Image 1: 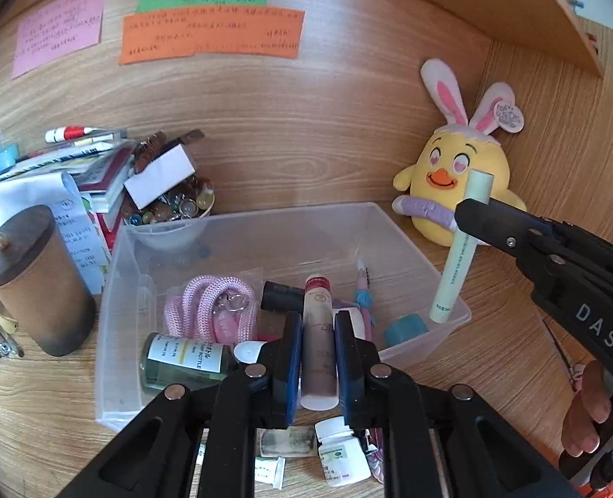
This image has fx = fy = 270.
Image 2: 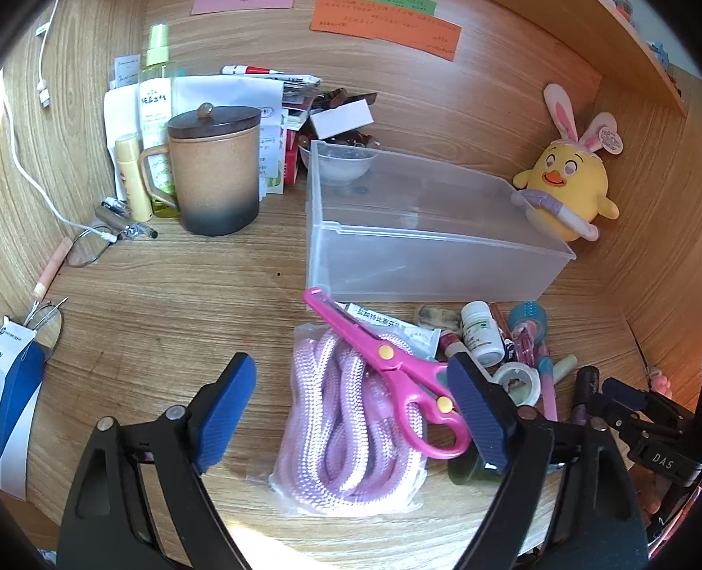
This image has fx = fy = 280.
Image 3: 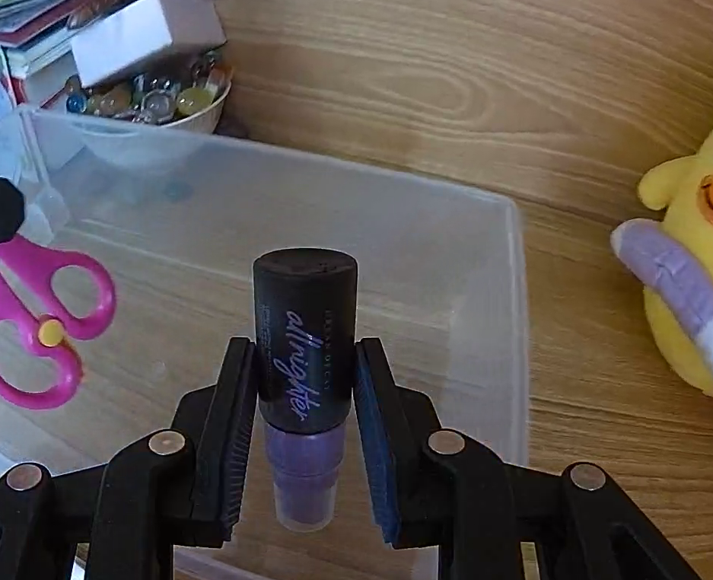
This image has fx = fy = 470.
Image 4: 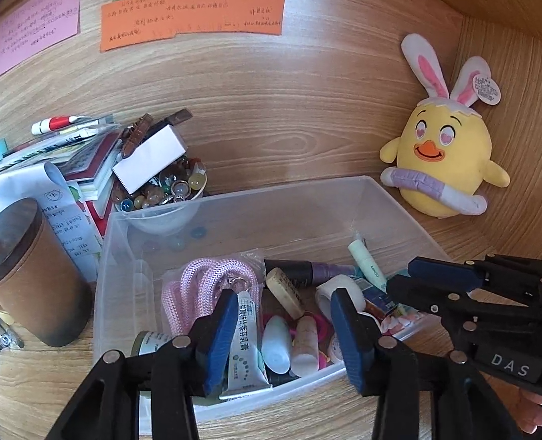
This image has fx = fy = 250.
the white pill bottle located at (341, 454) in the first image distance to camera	13 cm
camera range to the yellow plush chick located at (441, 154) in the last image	25 cm
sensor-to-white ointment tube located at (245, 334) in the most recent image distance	12 cm
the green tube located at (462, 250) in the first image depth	14 cm
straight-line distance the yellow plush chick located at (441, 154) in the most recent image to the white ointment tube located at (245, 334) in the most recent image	31 cm
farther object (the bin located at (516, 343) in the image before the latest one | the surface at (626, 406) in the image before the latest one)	the surface at (626, 406) in the image before the latest one
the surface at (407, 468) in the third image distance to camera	8 cm
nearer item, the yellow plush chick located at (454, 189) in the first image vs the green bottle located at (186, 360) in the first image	the green bottle
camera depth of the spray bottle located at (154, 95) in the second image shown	16 cm
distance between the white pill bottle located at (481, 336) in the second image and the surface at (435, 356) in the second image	4 cm
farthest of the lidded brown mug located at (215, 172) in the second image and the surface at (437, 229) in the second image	the surface at (437, 229) in the second image
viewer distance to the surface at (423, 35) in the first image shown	26 cm
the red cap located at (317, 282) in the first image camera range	15 cm
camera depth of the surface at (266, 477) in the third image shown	18 cm
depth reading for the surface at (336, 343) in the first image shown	10 cm
